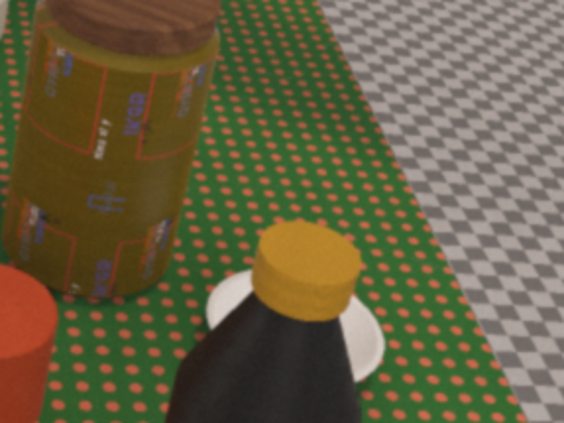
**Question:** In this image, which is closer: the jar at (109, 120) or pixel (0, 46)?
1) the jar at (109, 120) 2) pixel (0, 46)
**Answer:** 1)

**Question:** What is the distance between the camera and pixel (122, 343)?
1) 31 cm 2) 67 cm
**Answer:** 2)

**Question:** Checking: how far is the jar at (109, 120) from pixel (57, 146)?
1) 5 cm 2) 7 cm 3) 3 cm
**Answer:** 3)

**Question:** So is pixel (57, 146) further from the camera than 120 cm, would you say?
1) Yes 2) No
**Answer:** 2)

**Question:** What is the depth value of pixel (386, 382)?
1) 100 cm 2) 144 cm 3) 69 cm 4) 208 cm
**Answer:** 3)

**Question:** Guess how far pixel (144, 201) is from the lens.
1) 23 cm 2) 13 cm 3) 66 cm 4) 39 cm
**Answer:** 3)

